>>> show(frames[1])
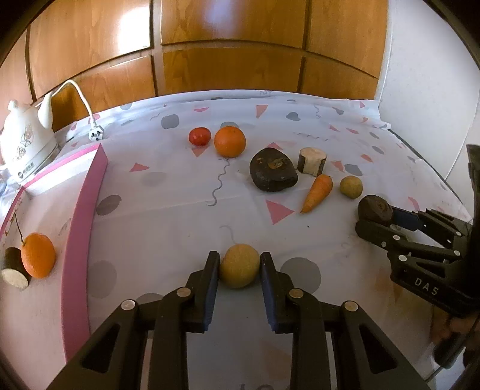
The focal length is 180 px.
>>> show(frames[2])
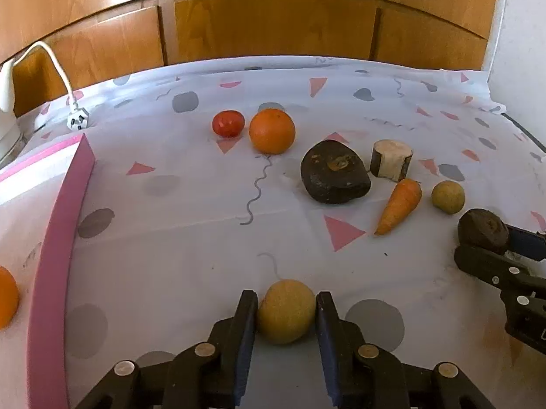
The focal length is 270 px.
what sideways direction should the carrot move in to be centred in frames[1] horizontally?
Left.
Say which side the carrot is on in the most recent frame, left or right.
Right.
